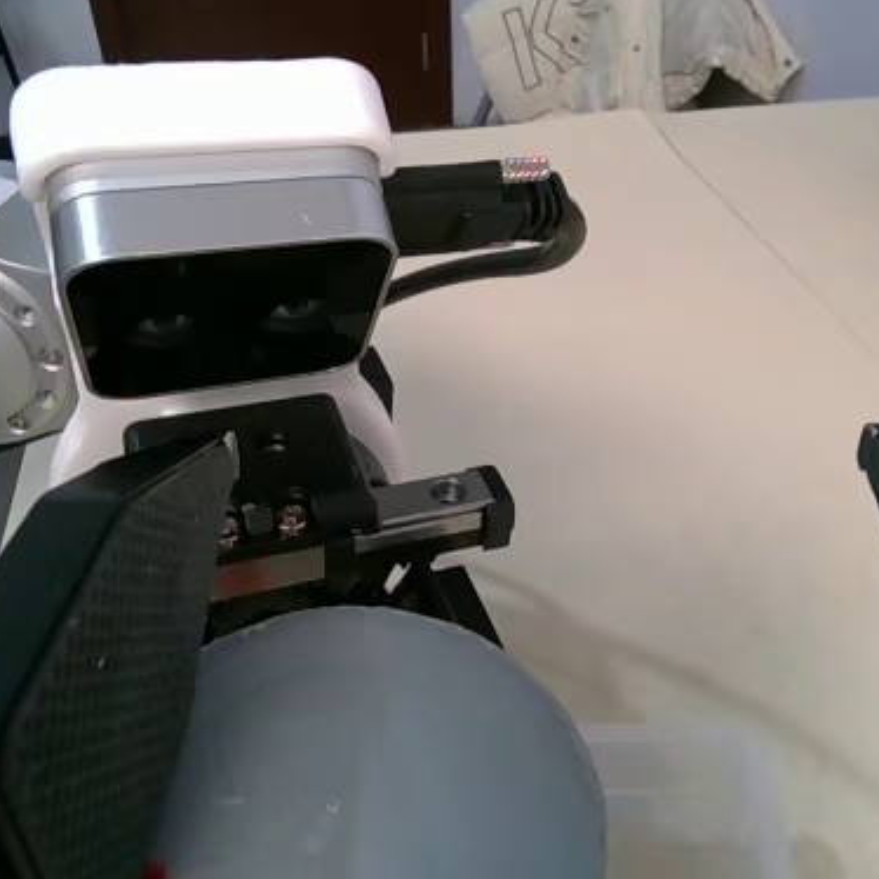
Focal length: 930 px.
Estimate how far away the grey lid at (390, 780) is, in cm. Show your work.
Actual span: about 4.0 cm
Edge pixels: (175, 780), (598, 780)
Span in pixels = 598 - 175 = 423 px
Depth = focal length * actual span / span in pixels = 930 * 4.0 / 423 = 8.8 cm
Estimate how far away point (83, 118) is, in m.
0.107
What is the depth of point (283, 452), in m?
0.144
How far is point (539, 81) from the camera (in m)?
1.388
